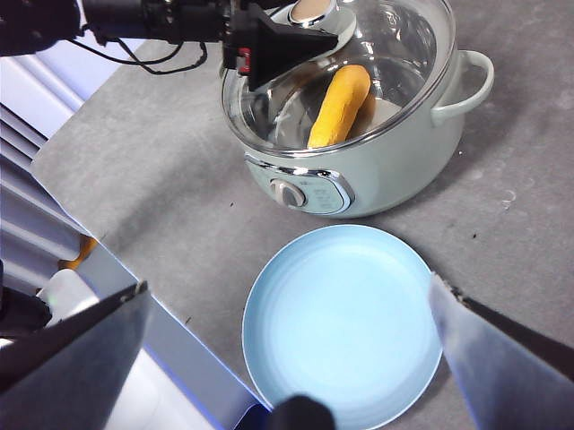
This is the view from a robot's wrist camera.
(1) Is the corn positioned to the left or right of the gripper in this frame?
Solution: right
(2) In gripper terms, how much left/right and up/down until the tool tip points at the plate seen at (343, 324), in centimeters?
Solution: 4.9 to the right, 17.7 down
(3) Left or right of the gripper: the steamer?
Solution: right
